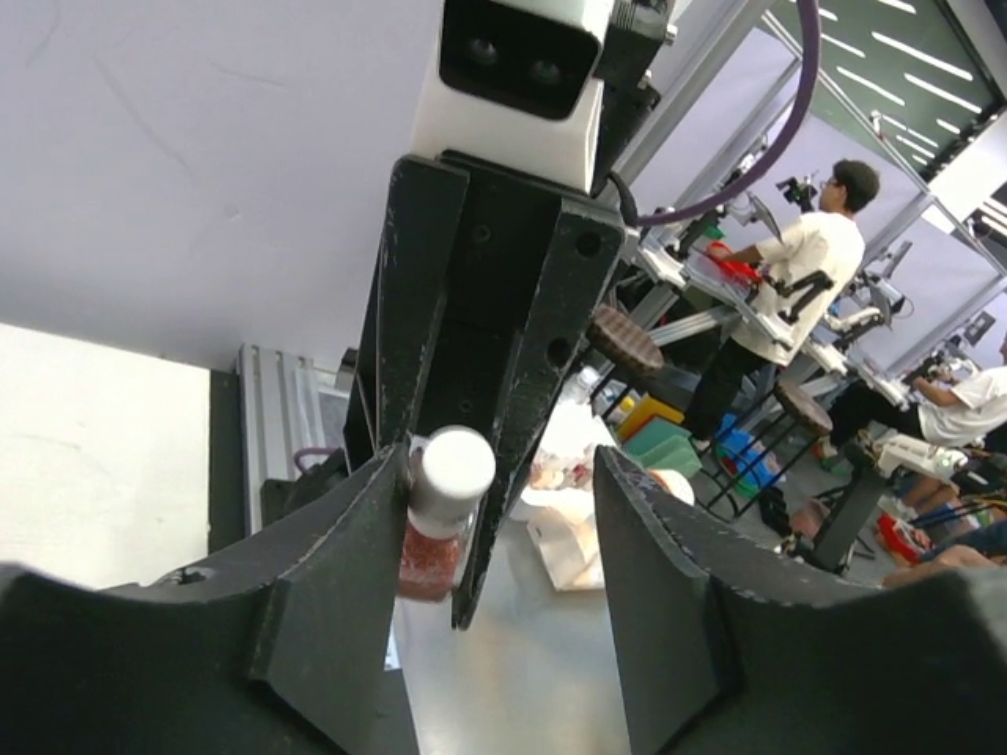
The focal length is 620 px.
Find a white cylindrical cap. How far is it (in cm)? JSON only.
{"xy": [460, 463], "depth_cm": 13.3}
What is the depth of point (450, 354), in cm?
21.5
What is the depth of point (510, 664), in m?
0.64
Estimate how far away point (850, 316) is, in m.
3.21
